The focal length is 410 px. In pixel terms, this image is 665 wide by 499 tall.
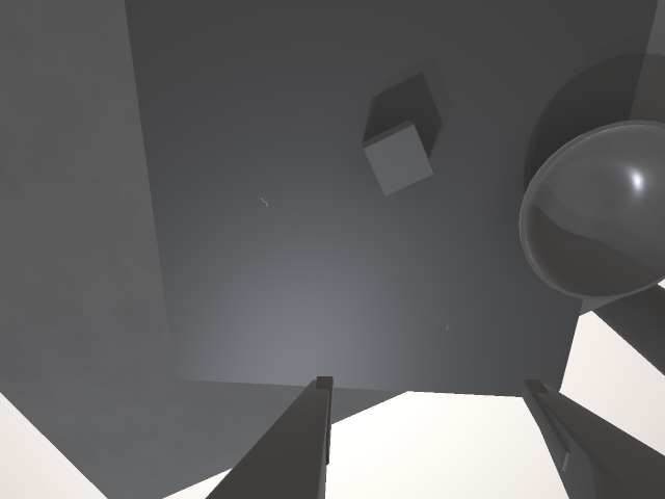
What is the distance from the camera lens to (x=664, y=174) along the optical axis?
0.311 m

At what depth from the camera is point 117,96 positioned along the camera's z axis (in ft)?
1.100

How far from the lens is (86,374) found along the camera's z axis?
434 mm

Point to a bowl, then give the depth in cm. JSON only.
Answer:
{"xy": [600, 213], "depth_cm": 34.2}

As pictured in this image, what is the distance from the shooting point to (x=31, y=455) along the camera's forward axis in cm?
144.4

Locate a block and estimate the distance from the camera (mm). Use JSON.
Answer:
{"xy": [398, 158], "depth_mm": 300}

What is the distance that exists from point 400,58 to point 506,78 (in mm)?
83

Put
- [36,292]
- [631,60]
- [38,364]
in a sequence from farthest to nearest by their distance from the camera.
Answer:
[38,364] > [36,292] > [631,60]

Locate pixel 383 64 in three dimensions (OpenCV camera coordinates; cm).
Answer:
(4.0, -14.2, 31.6)

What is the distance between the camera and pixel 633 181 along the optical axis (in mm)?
329

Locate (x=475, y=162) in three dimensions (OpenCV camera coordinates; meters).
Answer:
(0.117, -0.071, 0.337)

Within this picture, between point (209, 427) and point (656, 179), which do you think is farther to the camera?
point (209, 427)

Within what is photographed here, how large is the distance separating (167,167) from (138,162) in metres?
0.025

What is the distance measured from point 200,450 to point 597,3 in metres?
0.553

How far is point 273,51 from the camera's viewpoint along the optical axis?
1.041ft

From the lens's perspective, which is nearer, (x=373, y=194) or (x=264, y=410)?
(x=373, y=194)

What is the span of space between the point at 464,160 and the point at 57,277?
0.392 meters

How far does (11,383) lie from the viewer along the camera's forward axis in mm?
443

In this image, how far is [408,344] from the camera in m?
0.399
